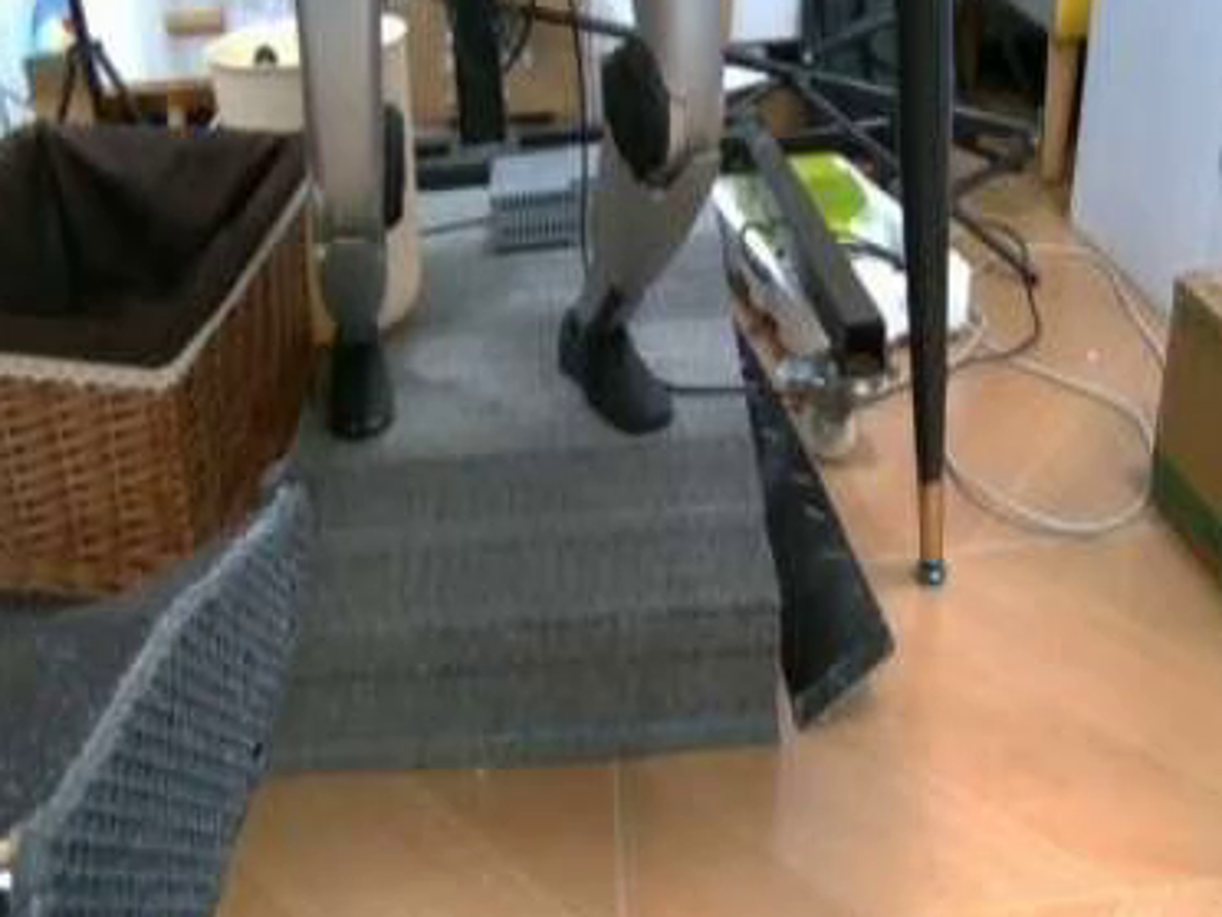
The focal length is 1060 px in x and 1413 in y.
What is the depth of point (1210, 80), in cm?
145.2
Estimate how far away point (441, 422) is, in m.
1.245
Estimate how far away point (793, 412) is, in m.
1.383
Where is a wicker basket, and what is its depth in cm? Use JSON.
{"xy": [77, 340], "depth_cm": 90.6}
